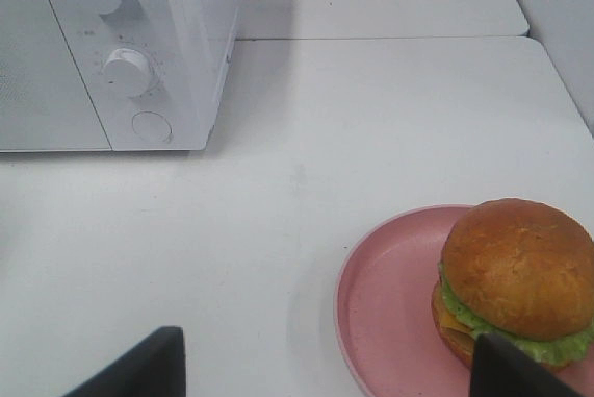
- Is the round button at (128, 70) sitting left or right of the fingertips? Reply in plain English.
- In the photo, the round button at (128, 70) is found to the left of the gripper.
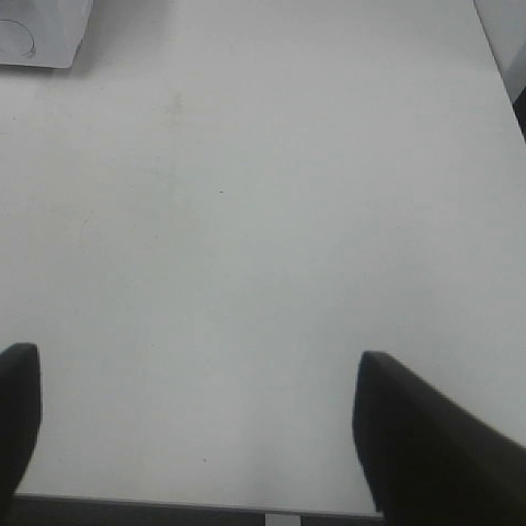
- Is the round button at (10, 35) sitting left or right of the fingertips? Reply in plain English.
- In the photo, the round button at (10, 35) is found to the left of the gripper.
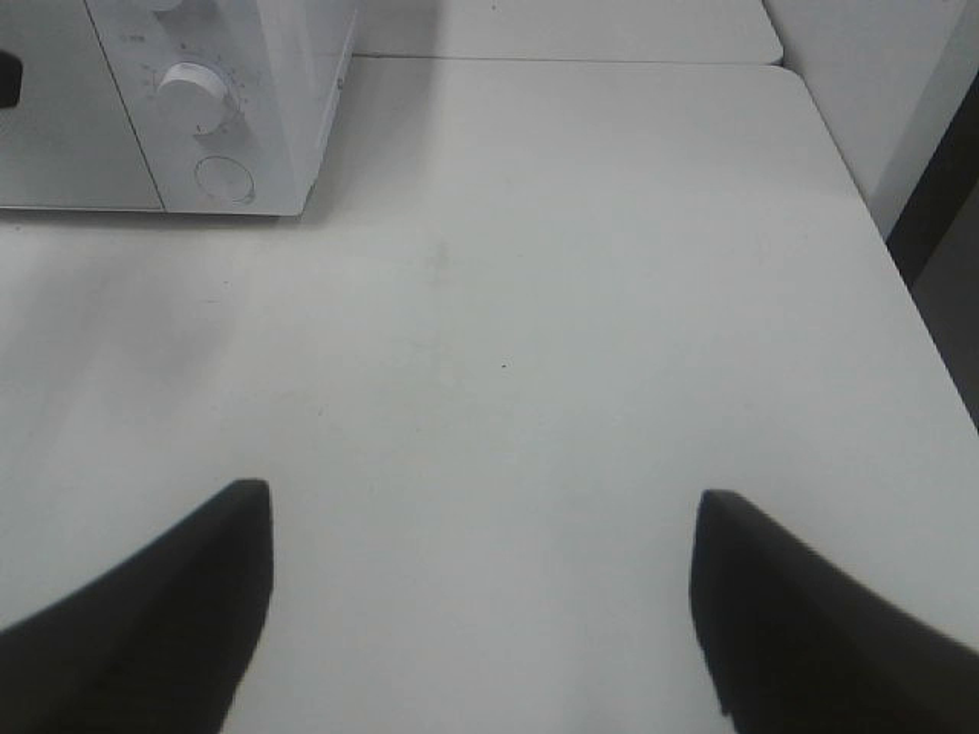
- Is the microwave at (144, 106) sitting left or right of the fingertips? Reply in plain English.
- In the photo, the microwave at (144, 106) is found to the left of the gripper.
